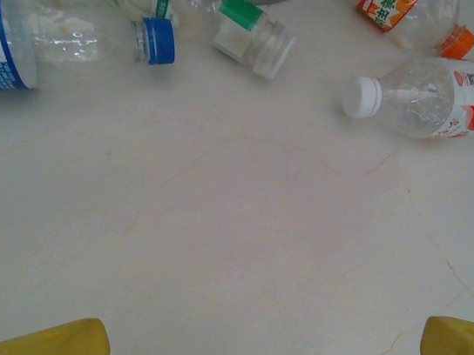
### Would the white cap seen at [363, 95] sit on the left once the photo is rotated through 180 degrees?
yes

### When the white cap seen at [363, 95] is dragged toward the photo's centre, which side of it leads, left or right?
left

